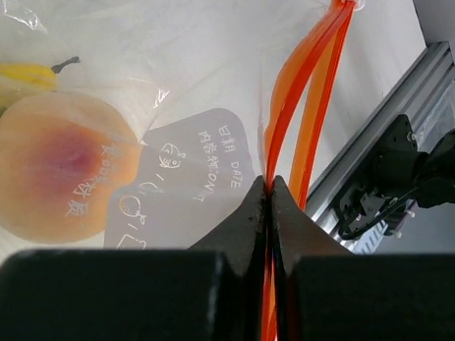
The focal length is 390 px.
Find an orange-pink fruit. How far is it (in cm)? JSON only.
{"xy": [48, 168], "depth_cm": 24.7}
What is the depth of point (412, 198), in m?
0.480
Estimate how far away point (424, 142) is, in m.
0.624
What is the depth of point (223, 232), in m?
0.091
